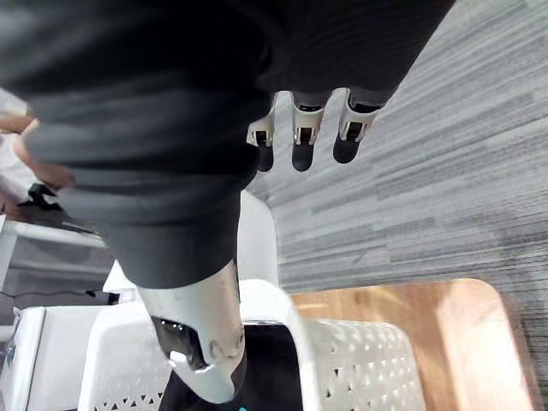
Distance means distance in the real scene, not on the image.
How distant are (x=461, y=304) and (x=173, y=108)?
0.243m

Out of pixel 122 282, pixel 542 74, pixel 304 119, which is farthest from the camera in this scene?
pixel 122 282

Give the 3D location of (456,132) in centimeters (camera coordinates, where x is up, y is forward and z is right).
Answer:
(19.2, 59.7, 43.8)

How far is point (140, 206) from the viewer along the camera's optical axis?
0.054 metres

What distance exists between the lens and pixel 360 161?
767 mm

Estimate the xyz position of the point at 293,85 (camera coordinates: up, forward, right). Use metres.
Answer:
(0.033, 0.066, 0.006)

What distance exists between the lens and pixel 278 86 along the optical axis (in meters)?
0.062

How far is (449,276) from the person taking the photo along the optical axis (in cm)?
53.6

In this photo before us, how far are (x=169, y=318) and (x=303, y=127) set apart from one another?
0.120 metres

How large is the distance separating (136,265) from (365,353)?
0.144 metres

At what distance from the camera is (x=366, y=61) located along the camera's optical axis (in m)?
0.061

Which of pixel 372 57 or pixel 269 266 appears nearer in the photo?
pixel 372 57

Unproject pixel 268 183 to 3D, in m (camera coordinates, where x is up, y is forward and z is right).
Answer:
(0.126, 1.027, 0.003)

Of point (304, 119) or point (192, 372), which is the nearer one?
point (192, 372)

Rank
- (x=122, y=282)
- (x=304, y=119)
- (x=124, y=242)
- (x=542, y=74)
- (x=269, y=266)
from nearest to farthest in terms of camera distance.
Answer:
1. (x=124, y=242)
2. (x=304, y=119)
3. (x=542, y=74)
4. (x=122, y=282)
5. (x=269, y=266)

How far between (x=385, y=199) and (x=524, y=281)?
0.316m

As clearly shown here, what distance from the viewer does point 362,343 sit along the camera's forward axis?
15.3 centimetres

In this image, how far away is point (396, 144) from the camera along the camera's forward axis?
0.701 metres

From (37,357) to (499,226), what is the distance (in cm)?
82.3

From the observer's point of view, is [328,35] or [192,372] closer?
[328,35]

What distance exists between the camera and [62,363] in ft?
1.297

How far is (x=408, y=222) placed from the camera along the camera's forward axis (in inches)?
24.69

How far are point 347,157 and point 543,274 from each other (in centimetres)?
51.9
